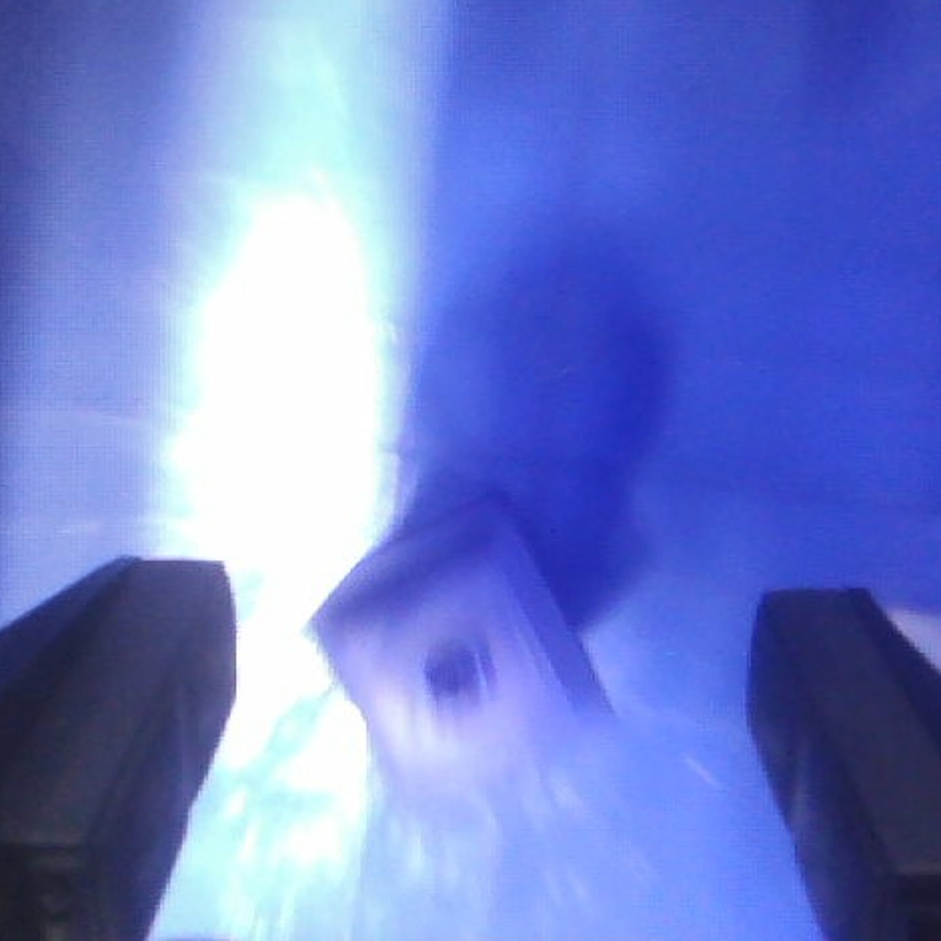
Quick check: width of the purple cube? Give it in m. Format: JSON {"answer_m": 0.038}
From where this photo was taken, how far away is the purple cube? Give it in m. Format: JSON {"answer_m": 0.170}
